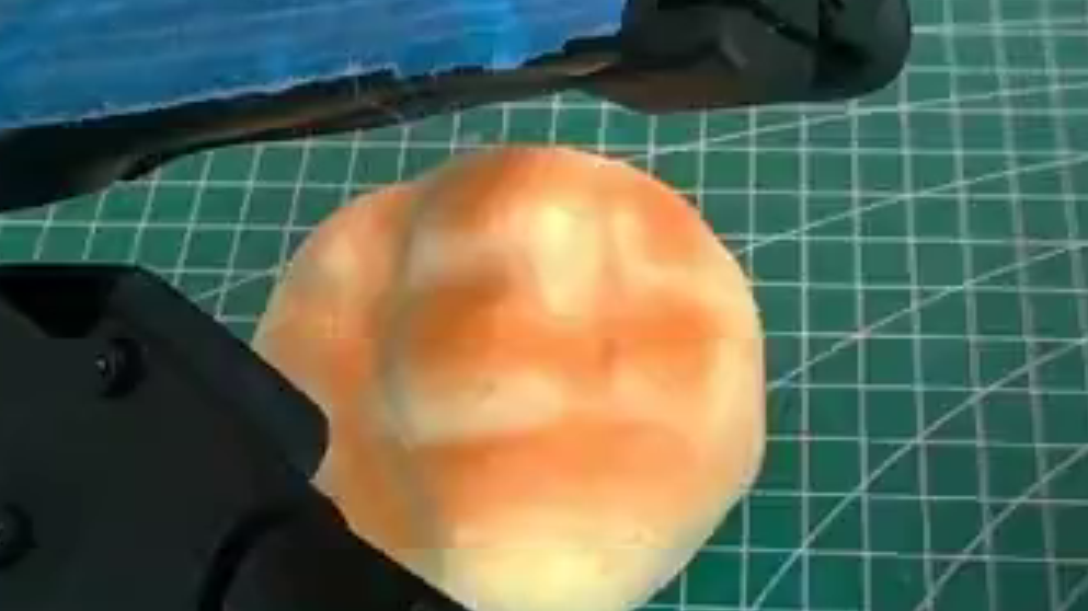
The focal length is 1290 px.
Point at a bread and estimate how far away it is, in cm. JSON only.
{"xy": [520, 333], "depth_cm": 17.4}
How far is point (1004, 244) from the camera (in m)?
0.233
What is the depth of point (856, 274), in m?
0.232
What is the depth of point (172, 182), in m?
0.251
